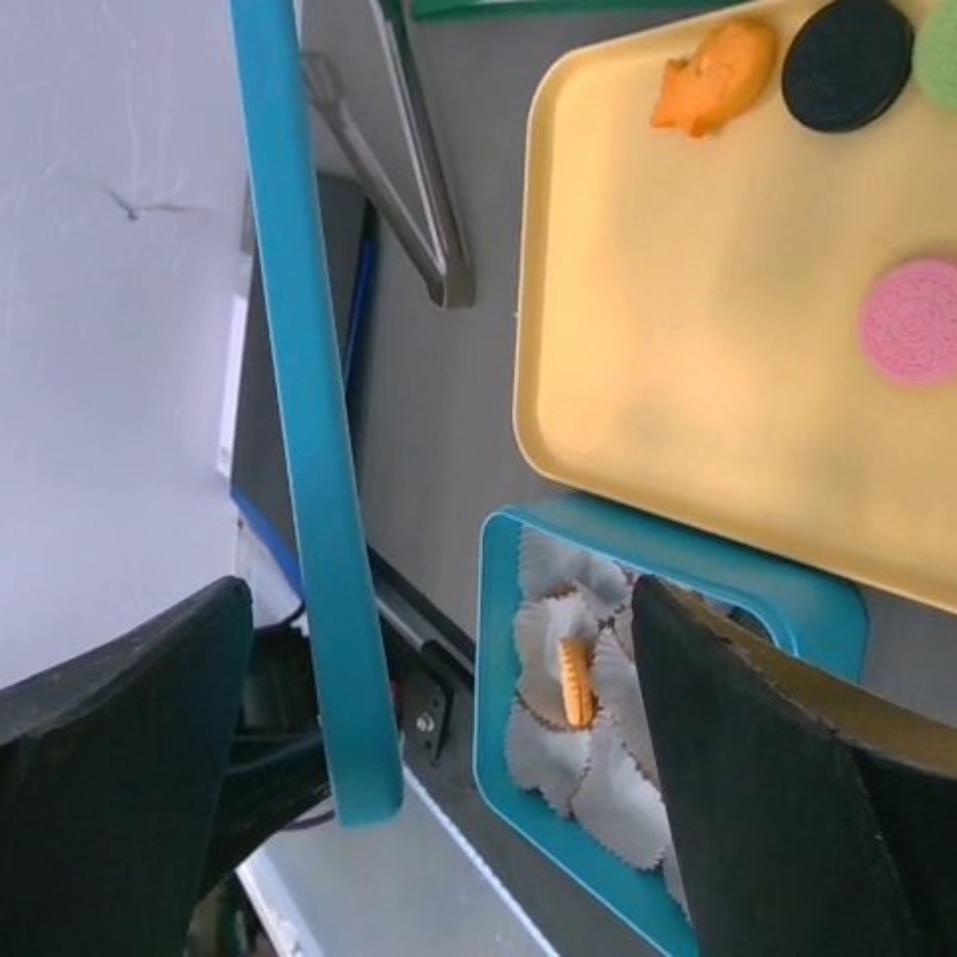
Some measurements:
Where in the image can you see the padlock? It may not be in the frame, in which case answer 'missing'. missing
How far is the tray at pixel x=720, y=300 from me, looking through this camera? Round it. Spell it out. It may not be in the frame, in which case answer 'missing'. thirty-five centimetres
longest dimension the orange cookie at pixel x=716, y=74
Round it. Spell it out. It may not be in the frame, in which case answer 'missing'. six centimetres
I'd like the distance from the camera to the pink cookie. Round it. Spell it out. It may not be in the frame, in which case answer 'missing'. twenty-eight centimetres
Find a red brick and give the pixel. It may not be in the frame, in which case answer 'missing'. missing
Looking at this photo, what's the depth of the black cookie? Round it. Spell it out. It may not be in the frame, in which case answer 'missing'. twenty-nine centimetres
